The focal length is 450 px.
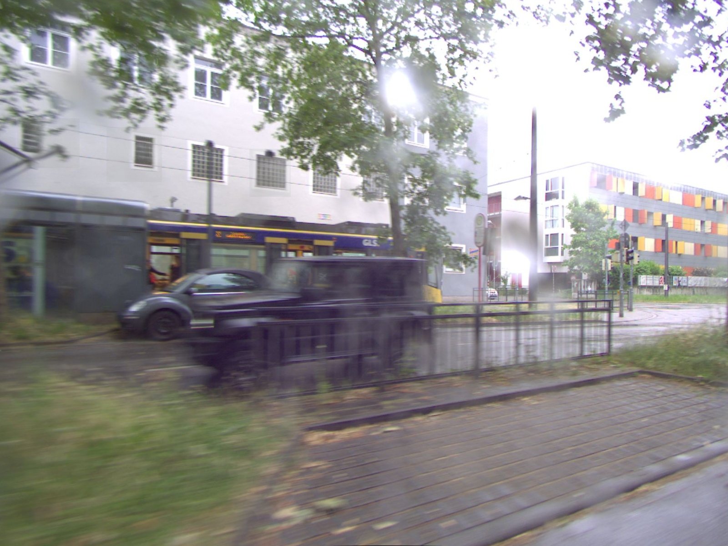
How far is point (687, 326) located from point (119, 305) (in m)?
12.0

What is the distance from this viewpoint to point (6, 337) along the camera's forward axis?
8.60 m

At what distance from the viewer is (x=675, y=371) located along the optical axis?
6.12 meters

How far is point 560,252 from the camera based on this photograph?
44269mm

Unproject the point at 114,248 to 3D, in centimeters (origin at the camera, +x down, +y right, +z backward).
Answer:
(-55, -585, -1091)

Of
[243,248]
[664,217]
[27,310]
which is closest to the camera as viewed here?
[27,310]

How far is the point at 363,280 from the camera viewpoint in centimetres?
749

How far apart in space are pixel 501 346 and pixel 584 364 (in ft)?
4.80

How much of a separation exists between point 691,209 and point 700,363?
5794 cm

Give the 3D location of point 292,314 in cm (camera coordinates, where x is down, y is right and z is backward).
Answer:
(48, -86, -550)

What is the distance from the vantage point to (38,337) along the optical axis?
348 inches

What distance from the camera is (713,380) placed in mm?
5870

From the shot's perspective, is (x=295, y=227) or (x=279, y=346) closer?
(x=279, y=346)

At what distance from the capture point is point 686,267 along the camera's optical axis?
5119cm

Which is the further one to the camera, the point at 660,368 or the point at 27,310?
the point at 27,310

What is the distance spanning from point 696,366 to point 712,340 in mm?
1083

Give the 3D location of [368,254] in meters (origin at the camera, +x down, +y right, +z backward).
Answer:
(-0.65, 0.21, -16.59)

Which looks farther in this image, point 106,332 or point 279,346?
point 106,332

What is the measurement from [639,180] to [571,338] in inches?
1899

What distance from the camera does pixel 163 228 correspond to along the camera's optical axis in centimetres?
1339

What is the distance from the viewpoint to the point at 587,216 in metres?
37.9

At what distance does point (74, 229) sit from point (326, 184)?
15143 mm

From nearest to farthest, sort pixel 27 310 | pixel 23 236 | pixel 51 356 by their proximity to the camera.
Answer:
pixel 51 356 < pixel 27 310 < pixel 23 236
